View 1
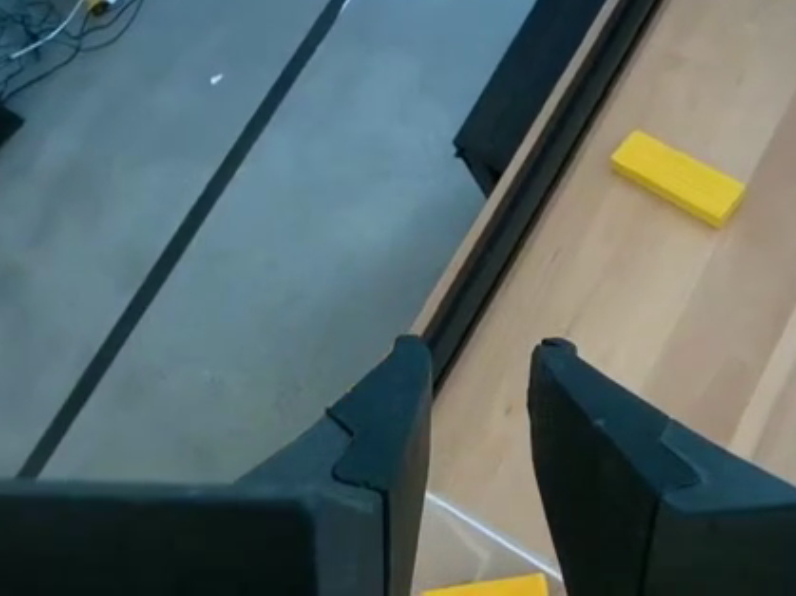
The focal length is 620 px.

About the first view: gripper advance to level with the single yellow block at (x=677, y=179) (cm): 24.6
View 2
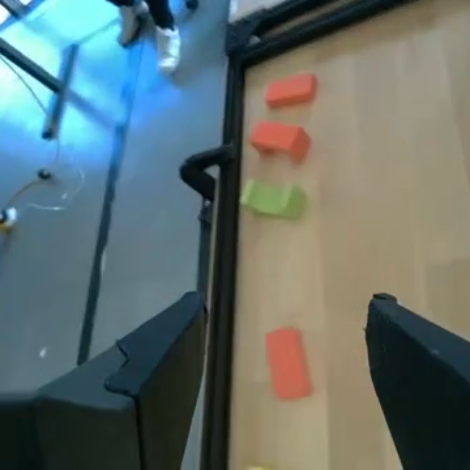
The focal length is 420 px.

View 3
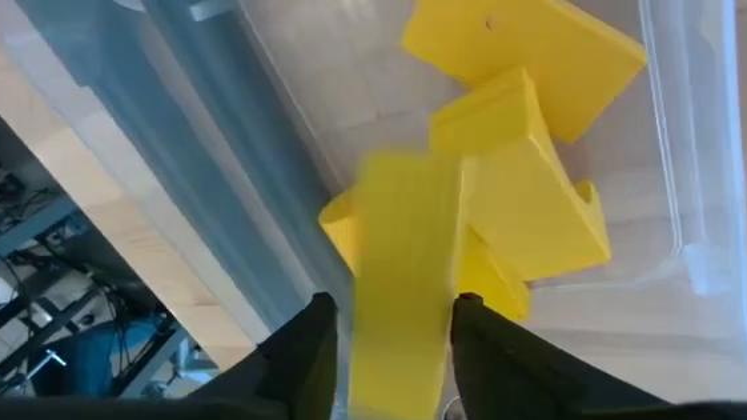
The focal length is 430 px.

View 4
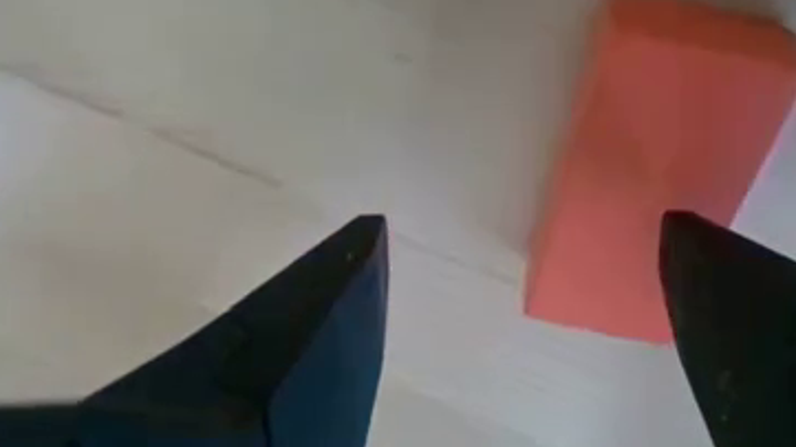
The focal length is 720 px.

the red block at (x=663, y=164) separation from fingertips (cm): 2.4
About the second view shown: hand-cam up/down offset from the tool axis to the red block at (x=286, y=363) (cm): down by 18.4
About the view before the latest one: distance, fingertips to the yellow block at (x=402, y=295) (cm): 1.0
